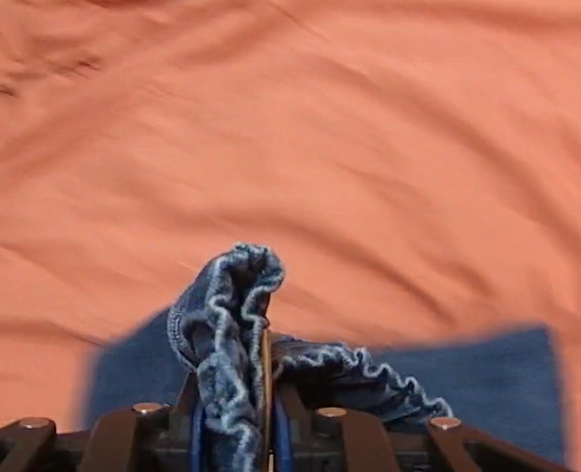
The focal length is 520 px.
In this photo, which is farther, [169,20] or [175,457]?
[169,20]

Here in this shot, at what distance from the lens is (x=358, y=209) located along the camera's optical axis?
14.83 inches

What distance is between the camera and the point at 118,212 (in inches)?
19.72

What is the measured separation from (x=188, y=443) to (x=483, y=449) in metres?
0.053

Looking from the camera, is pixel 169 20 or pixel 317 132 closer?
pixel 317 132

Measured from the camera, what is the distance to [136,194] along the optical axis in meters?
0.503

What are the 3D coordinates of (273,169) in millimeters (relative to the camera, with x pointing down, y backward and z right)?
(-57, -437, -14)

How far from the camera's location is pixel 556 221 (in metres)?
0.305

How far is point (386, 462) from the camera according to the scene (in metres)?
0.076

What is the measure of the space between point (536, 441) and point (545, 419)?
13mm

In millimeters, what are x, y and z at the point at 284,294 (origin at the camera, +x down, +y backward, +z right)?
(41, -364, -4)

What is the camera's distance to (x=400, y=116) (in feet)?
1.349

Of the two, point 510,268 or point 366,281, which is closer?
point 510,268

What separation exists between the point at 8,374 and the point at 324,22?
0.488 metres

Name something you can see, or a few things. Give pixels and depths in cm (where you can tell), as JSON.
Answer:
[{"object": "pants", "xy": [239, 343]}, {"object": "folded denim", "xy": [489, 371], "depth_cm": 27.6}]

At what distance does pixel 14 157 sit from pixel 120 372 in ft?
1.494

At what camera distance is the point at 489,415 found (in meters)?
0.262

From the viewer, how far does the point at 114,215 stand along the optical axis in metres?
0.502
